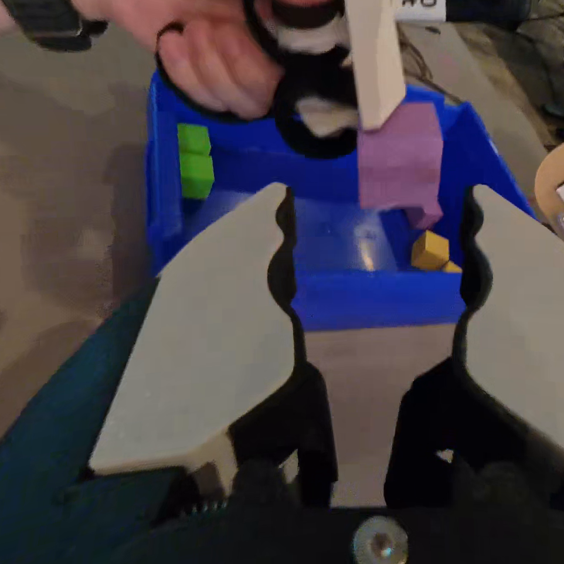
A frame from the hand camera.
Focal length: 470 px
Can you tell if the point at (313, 485) is more than 0.19 m away from the camera?

Yes

The point at (138, 152) — depth? No need to be exact.

The z-distance from the camera to the point at (138, 152) is 0.40 m.

Say which is nearer to the lens: the point at (335, 212) or the point at (47, 206).

Between the point at (335, 212) and the point at (47, 206), the one that comes first in depth is the point at (47, 206).

What is the Euclidean distance between the point at (335, 212) and the point at (551, 419)? No need to be exact.

Measured in 3D, the distance from the point at (335, 212) to the point at (551, 419) is 0.38 m.

please estimate depth for the point at (402, 34)
No need to be exact.

In this image, the depth of the point at (402, 34) is roughly 0.73 m.

